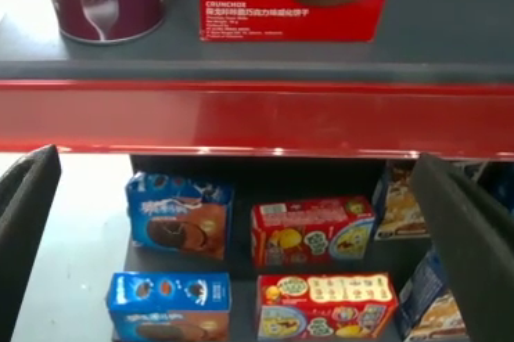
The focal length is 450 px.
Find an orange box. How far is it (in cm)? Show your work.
Position in the image: (312, 305)
Edges: (257, 307), (396, 304)
Apparent size = sqrt((396 - 257)**2 + (307 - 304)**2) = 139 px
True size ~ 15.1 cm
Distance = focal length * true size / apparent size = 450 * 15.1 / 139 = 48.9 cm
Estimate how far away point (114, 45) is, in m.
0.25
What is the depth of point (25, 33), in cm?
26.5
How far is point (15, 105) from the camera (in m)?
0.25
